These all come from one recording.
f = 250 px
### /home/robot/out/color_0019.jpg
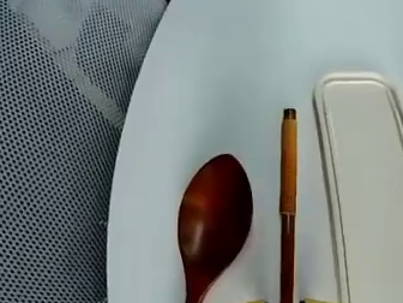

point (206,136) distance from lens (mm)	161
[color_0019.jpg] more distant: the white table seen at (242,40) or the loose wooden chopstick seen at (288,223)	white table
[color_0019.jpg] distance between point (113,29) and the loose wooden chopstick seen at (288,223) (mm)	219
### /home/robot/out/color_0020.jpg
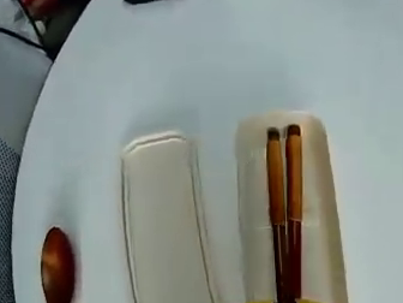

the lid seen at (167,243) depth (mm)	148
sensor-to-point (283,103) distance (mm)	175
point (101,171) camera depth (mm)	182
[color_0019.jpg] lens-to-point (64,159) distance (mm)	170
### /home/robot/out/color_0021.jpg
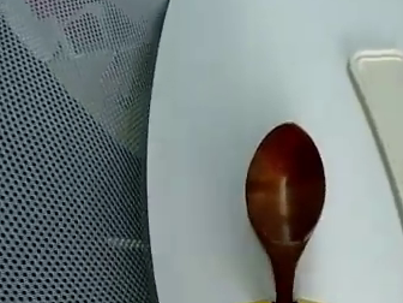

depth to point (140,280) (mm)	149
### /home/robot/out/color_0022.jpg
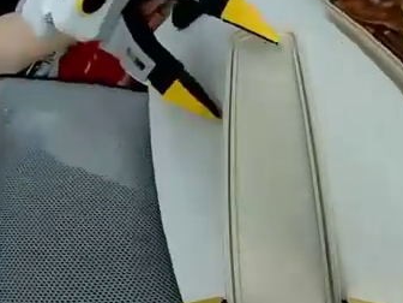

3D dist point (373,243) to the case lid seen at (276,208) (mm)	55
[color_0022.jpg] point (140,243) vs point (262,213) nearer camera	point (262,213)
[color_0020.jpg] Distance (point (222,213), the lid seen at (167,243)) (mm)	39
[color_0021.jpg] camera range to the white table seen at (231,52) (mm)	178
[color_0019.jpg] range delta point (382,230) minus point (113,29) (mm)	-107
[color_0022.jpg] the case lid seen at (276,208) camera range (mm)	129
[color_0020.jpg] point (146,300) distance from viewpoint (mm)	136
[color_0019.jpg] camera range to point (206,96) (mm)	174
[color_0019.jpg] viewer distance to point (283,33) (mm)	179
